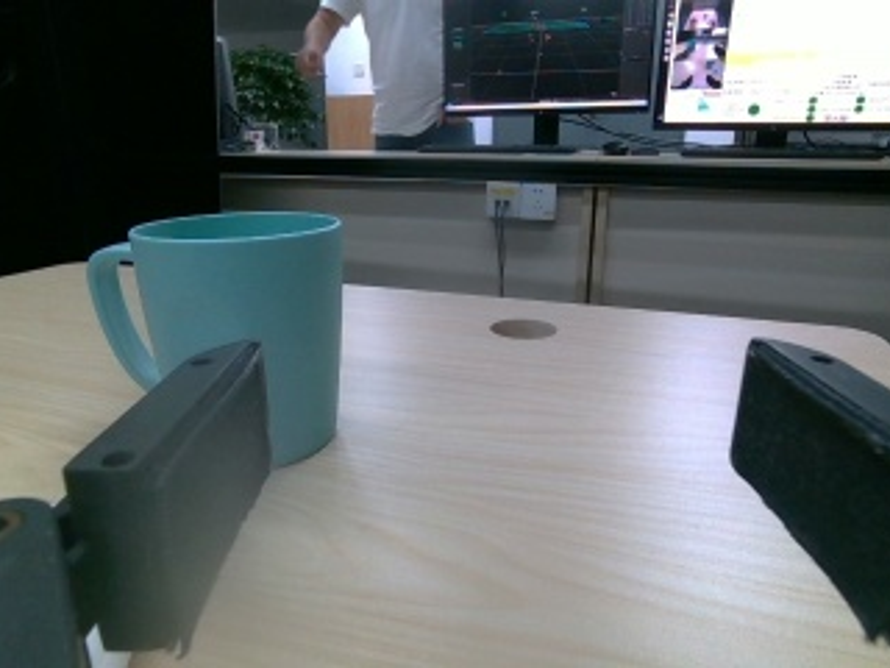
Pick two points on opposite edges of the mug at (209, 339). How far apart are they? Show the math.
Actual span ≈ 10.7 cm
Edge pixels: (107, 339), (340, 339)
Span in pixels = 340 − 107 = 233 px
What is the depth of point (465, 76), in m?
1.760
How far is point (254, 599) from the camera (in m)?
0.187
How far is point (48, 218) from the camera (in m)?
1.191
